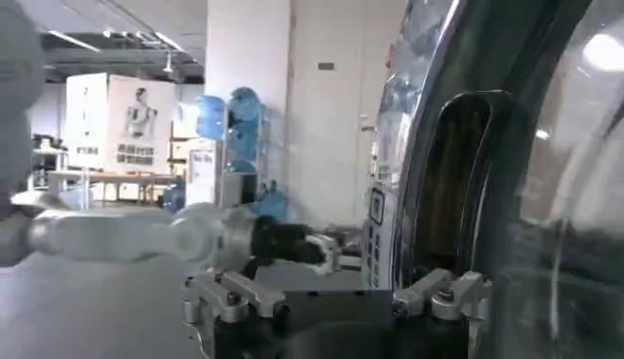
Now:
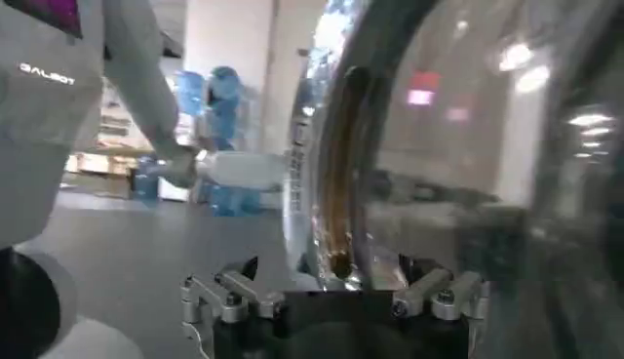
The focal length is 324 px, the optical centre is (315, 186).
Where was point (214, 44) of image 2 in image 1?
[234, 66]
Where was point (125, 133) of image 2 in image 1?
[151, 161]
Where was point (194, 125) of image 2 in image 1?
[216, 149]
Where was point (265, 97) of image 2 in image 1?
[287, 115]
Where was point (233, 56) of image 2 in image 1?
[253, 76]
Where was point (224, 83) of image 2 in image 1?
[244, 104]
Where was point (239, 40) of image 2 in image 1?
[258, 60]
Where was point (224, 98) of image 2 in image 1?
[244, 119]
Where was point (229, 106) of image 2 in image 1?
[250, 128]
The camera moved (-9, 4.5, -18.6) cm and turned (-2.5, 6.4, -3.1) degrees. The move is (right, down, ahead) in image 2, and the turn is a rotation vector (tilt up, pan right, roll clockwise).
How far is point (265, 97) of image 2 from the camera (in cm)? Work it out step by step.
Match in image 1: (287, 115)
Lens distortion: small
Corrected for the turn = (287, 115) rotated by (2.5, -6.4, 3.1) degrees = (254, 96)
Parallax in x = 254 - 265 = -11 px
Pixels from centre = 254 - 315 = -61 px
Depth = (focal length · move right - pixels from centre · move ahead) / parallax = (324 · (-9) - (-61) · (-18.6)) / (-11) = (-2916 - 1134.6) / (-11) = -4050.6 / (-11) = 368.2 cm
